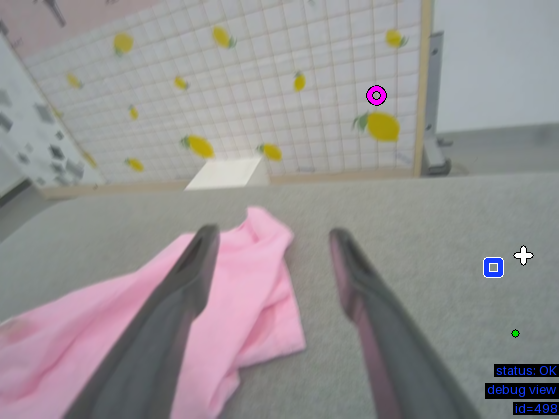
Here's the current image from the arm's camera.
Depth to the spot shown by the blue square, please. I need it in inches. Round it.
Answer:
The spot shown by the blue square sits about 9 inches away.
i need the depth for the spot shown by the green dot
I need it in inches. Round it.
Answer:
Approximately 7 inches.
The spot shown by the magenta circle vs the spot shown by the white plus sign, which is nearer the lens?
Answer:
The spot shown by the white plus sign is in front.
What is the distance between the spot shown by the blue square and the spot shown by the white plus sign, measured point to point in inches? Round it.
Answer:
That's roughly 1 inch.
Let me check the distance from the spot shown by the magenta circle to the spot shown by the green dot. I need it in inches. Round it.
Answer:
About 27 inches, straight-line.
